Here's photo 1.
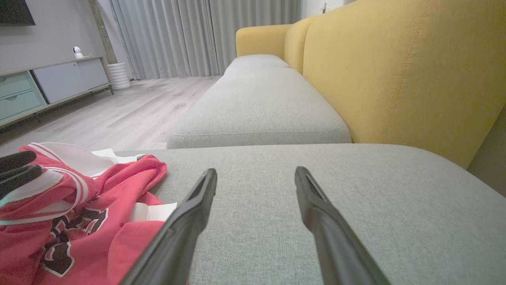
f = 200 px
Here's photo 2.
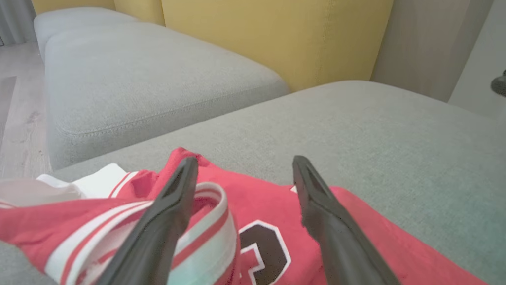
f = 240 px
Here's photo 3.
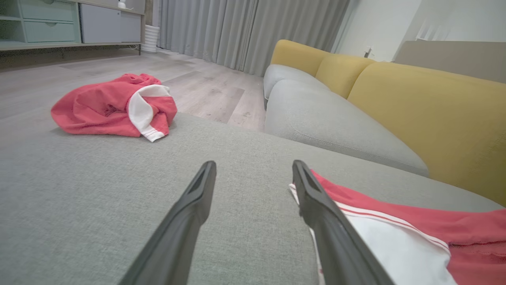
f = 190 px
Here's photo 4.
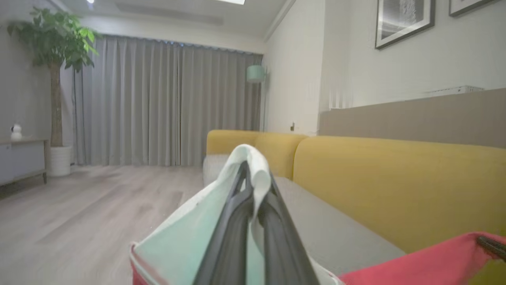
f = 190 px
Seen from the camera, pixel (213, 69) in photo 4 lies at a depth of 10.7 feet.
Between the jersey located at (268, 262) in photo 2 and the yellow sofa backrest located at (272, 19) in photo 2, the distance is 2.3 feet.
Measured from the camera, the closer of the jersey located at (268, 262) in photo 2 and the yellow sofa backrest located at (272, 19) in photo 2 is the jersey.
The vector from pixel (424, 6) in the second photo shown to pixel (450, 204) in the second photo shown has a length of 2.2 feet.
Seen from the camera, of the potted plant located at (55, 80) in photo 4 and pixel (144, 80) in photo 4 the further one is pixel (144, 80) in photo 4.
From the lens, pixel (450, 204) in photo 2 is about 0.7 feet away.
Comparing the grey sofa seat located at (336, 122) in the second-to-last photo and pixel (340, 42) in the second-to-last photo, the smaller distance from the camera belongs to the grey sofa seat located at (336, 122) in the second-to-last photo.
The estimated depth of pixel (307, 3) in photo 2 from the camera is 2.0 feet.
